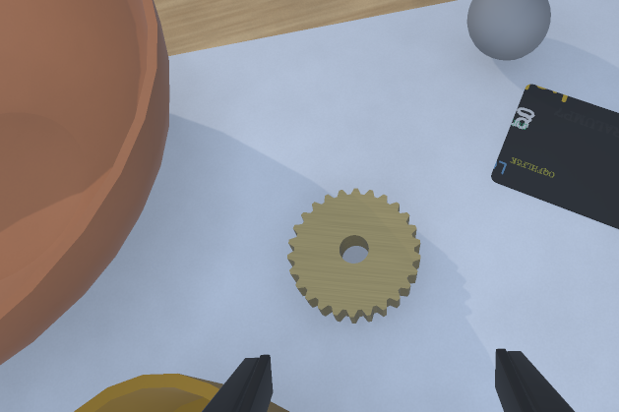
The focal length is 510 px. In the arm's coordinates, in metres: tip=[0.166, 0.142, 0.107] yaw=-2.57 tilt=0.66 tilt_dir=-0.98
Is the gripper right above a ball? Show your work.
Ball: pixel (509, 18)
Where the gripper would land, going straight down: (386, 394)
Error right in the picture: about 0.055 m
Error up in the picture: about 0.142 m
Picture right, in the arm's axes = (cos(yaw), sin(yaw)) = (cos(-2.57), sin(-2.57)) = (-0.841, -0.541)
Picture up, in the arm's axes = (-sin(yaw), cos(yaw)) = (0.541, -0.841)
Move = error right * picture right + error up * picture up = 0.055 * (-0.841, -0.541) + 0.142 * (0.541, -0.841) = (0.031, -0.149) m
Goal = tip + move = (0.166, 0.142) + (0.031, -0.149) = (0.197, -0.007) m
Distance to move = sqrt(0.031^2 + (-0.149)^2) = 0.152 m
Lined up (within 0.02 m)? 0.152 >= 0.02, so no
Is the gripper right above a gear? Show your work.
Gear: pixel (362, 278)
Where the gripper would land, going straight down: (386, 394)
Error right in the picture: about -0.008 m
Error up in the picture: about 0.038 m
Picture right, in the arm's axes = (cos(yaw), sin(yaw)) = (cos(-2.57), sin(-2.57)) = (-0.841, -0.541)
Picture up, in the arm's axes = (-sin(yaw), cos(yaw)) = (0.541, -0.841)
Move = error right * picture right + error up * picture up = -0.008 * (-0.841, -0.541) + 0.038 * (0.541, -0.841) = (0.027, -0.028) m
Goal = tip + move = (0.166, 0.142) + (0.027, -0.028) = (0.193, 0.114) m
Distance to move = sqrt(0.027^2 + (-0.028)^2) = 0.039 m
Lined up (within 0.02 m)? 0.039 >= 0.02, so no
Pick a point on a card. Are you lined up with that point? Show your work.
Card: pixel (610, 168)
Where the gripper would land, going straight down: (386, 394)
Error right in the picture: about 0.097 m
Error up in the picture: about 0.086 m
Picture right, in the arm's axes = (cos(yaw), sin(yaw)) = (cos(-2.57), sin(-2.57)) = (-0.841, -0.541)
Picture up, in the arm's axes = (-sin(yaw), cos(yaw)) = (0.541, -0.841)
Move = error right * picture right + error up * picture up = 0.097 * (-0.841, -0.541) + 0.086 * (0.541, -0.841) = (-0.035, -0.125) m
Goal = tip + move = (0.166, 0.142) + (-0.035, -0.125) = (0.131, 0.017) m
Distance to move = sqrt((-0.035)^2 + (-0.125)^2) = 0.130 m
Lined up (within 0.02 m)? 0.130 >= 0.02, so no
